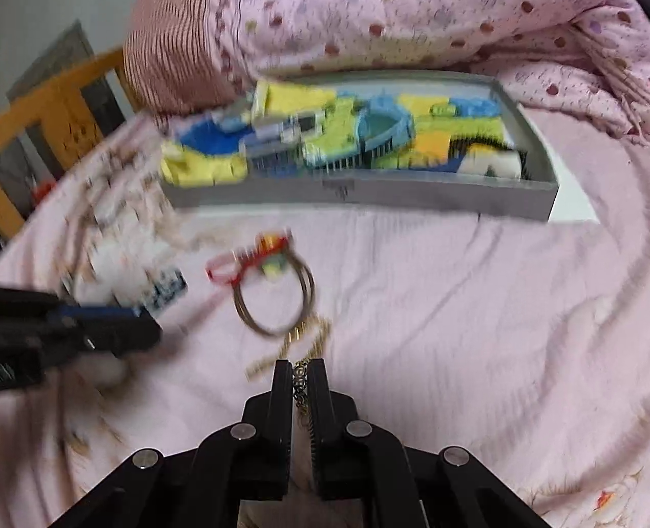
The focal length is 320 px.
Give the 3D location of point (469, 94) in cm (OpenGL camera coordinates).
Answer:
(18.8, 21.9, -33.2)

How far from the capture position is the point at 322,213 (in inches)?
9.42

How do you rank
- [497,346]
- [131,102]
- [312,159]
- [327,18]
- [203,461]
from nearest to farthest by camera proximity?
[203,461]
[497,346]
[312,159]
[327,18]
[131,102]

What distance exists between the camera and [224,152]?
345 millimetres

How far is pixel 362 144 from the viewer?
0.818 feet

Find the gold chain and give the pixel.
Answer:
[301,376]

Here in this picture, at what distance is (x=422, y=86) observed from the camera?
0.352m

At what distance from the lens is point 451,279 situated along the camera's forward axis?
0.177 metres

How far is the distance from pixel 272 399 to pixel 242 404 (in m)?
0.068

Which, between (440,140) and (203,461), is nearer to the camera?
(203,461)

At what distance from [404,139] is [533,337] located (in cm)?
19.8

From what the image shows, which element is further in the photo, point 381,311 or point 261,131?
point 261,131

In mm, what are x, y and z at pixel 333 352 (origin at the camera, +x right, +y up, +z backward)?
(5, -46, -162)

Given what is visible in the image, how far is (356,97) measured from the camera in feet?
1.261

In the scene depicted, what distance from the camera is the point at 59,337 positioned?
0.091 meters

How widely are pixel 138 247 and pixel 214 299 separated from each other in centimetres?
13.0

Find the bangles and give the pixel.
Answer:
(275, 301)

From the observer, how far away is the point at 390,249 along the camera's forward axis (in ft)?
0.660

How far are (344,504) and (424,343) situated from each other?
88mm
